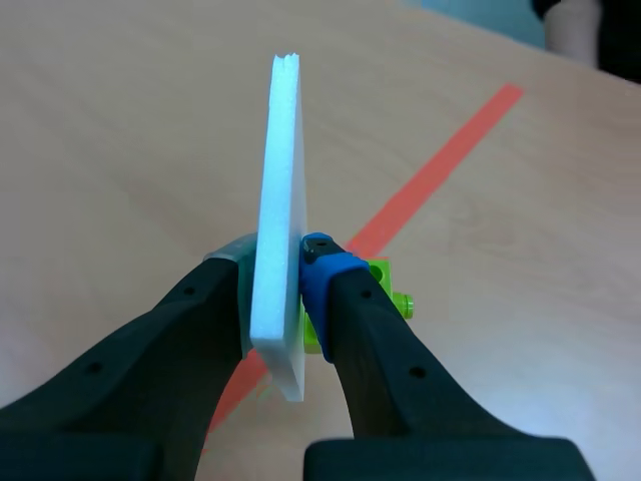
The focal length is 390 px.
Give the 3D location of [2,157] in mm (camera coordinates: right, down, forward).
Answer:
(-248, -62, 295)

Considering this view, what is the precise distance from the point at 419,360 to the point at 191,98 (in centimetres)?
34.5

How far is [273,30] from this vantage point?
432 mm

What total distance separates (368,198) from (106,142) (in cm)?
21.2

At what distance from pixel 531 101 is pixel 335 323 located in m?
0.36

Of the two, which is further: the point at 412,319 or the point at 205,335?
the point at 412,319

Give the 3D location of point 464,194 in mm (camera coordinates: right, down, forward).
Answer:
(101, -32, 288)

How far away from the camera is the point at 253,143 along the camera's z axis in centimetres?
31.4

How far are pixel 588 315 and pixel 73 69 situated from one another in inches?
18.64

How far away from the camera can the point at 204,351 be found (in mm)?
88

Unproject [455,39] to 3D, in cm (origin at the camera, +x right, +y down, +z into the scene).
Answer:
(14.3, -22.2, 43.3)

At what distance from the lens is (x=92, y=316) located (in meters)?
0.22

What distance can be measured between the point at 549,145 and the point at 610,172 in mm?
50

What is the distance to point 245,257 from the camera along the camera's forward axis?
0.359 ft

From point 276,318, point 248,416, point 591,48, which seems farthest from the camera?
point 591,48

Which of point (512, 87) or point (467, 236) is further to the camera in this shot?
point (512, 87)

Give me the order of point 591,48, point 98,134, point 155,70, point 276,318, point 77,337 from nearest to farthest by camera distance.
1. point 276,318
2. point 77,337
3. point 98,134
4. point 155,70
5. point 591,48

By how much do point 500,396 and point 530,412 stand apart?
0.02 metres

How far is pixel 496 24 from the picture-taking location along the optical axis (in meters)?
0.83

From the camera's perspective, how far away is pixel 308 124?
0.33 meters

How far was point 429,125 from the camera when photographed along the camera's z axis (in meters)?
0.34

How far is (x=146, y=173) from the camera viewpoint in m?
0.29

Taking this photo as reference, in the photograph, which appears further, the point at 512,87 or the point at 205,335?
the point at 512,87
